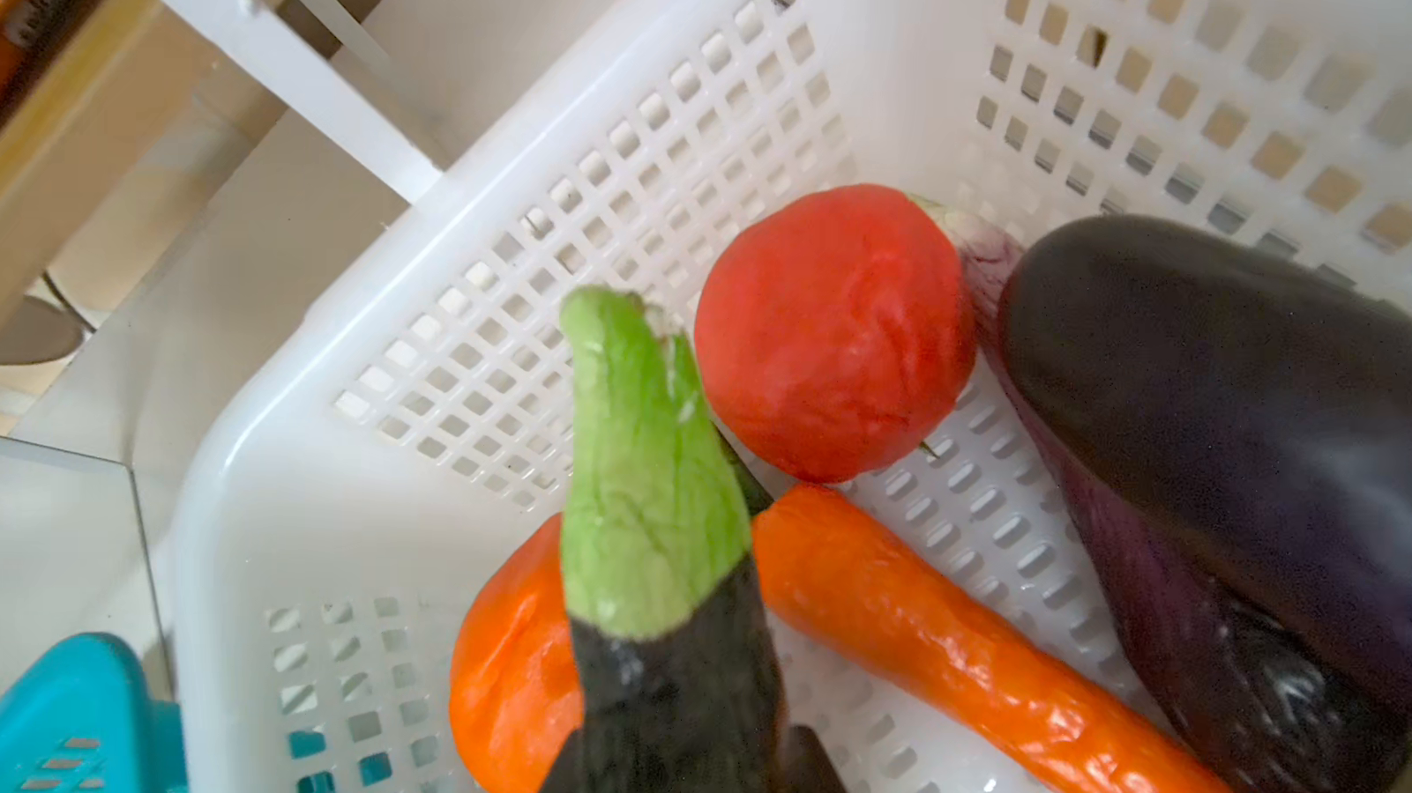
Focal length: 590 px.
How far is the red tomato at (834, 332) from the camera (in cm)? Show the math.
Actual size ≈ 6.9 cm
Endpoints: (801, 199), (868, 469)
Size in pixels = sqrt((868 - 801)^2 + (469 - 199)^2) = 278 px
Distance = focal length * actual size / size in pixels = 590 * 6.9 / 278 = 14.6 cm
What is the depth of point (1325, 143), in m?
0.102
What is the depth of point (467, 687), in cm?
14.5
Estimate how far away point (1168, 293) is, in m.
0.099
